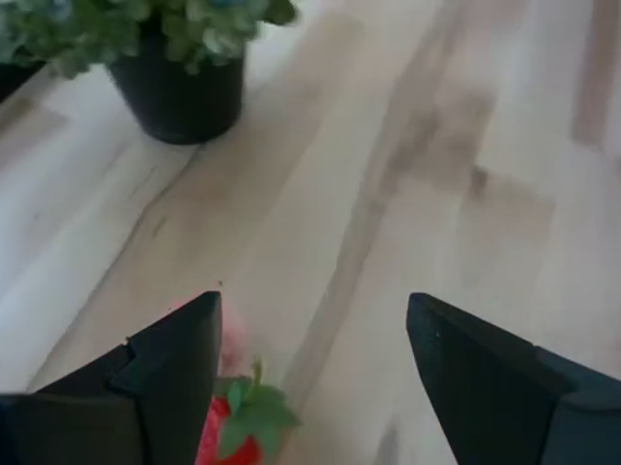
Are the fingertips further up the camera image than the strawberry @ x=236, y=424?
Yes.

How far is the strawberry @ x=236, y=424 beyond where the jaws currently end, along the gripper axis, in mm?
In the gripper's forward direction, the gap from the tips to the strawberry @ x=236, y=424 measures 30 millimeters.

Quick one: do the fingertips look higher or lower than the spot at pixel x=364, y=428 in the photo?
In the photo, the fingertips appear higher than the spot at pixel x=364, y=428.

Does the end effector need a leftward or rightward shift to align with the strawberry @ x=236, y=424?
In the photo, the strawberry @ x=236, y=424 is found to the left of the gripper.

